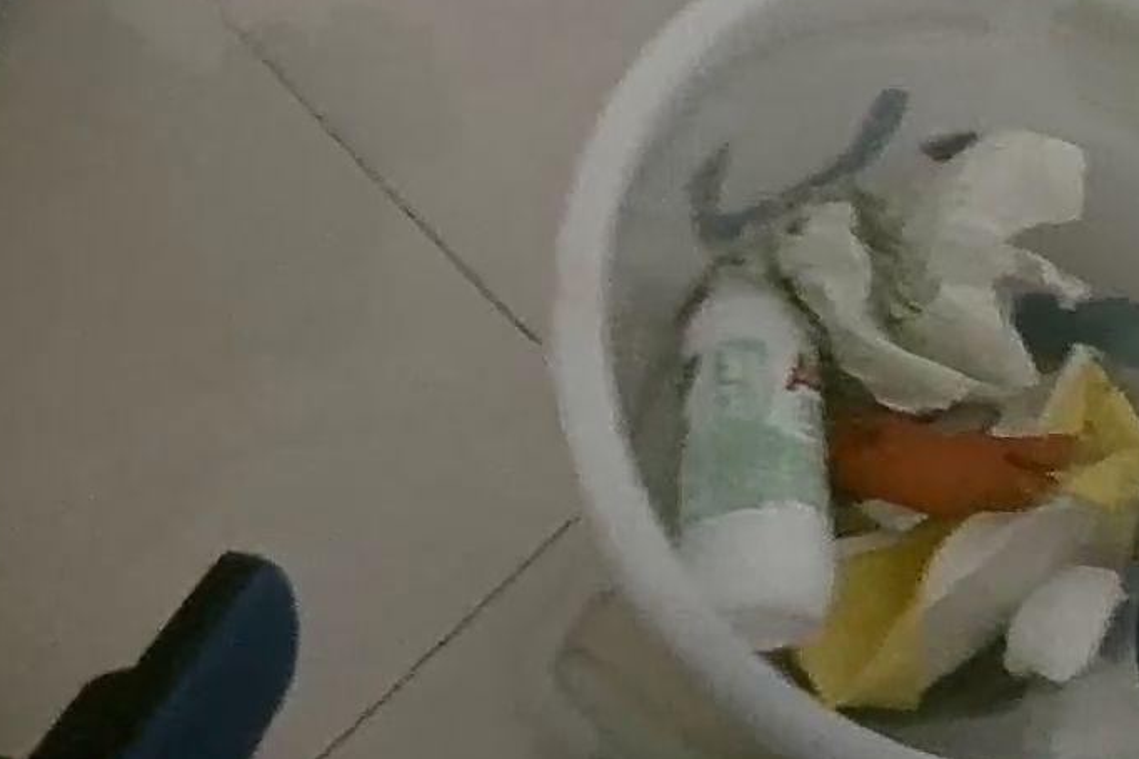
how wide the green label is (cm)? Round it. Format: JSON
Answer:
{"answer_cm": 3}
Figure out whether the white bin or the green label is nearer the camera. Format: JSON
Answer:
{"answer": "white bin"}
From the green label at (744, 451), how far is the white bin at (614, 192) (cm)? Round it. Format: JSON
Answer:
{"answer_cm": 9}
